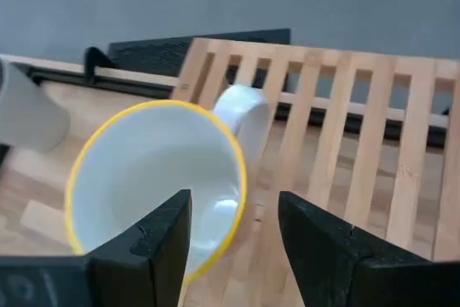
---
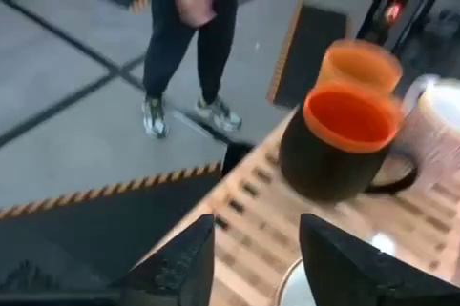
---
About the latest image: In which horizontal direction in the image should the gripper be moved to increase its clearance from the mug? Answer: left
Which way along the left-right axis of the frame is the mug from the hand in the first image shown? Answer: left
